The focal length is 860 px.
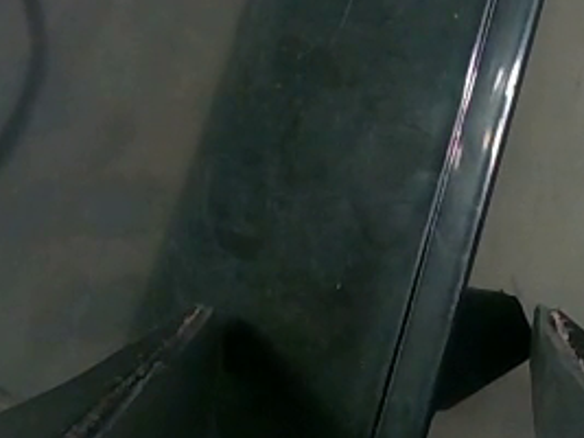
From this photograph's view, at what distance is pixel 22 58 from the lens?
20.7 centimetres

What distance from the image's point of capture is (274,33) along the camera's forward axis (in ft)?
0.508

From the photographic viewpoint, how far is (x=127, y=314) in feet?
0.562

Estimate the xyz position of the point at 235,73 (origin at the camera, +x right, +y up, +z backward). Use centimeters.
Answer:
(-1.0, 2.7, -16.0)

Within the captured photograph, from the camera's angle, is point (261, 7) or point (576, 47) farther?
point (261, 7)

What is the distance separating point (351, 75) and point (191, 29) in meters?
0.042

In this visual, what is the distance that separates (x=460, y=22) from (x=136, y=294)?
8.2cm

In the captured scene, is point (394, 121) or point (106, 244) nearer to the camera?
point (394, 121)

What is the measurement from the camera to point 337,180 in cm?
14.1

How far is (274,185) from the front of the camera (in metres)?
0.150

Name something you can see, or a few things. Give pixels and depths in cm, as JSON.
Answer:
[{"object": "drawer box", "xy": [215, 22], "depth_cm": 16.5}]

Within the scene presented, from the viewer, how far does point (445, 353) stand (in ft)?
0.418

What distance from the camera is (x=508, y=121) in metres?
0.125

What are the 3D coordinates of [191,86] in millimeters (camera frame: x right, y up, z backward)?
(-19, 25, -168)

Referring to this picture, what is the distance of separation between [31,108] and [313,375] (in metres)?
0.101

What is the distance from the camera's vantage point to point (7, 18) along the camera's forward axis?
0.213 meters

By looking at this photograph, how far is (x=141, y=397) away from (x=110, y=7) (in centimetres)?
10.7

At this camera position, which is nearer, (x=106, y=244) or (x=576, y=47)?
(x=576, y=47)
